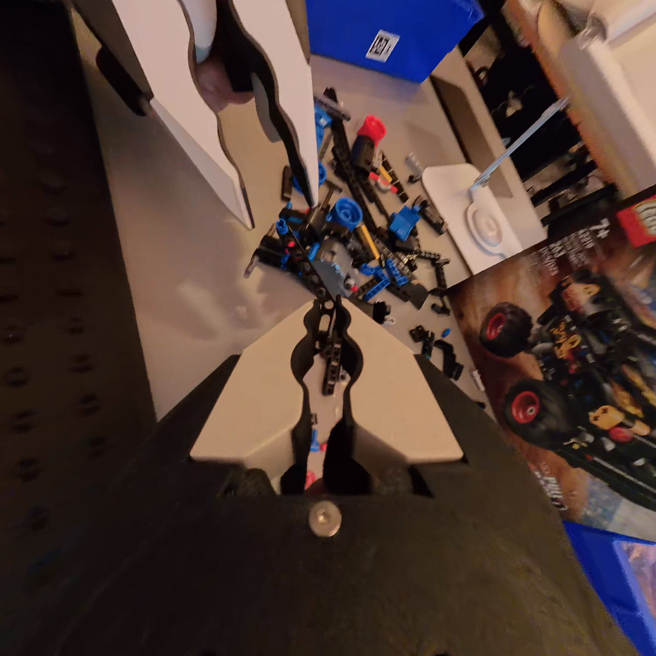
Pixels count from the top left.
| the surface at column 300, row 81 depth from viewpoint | 14 centimeters |
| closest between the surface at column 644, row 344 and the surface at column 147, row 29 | the surface at column 147, row 29 |
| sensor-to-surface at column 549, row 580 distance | 5 centimeters |
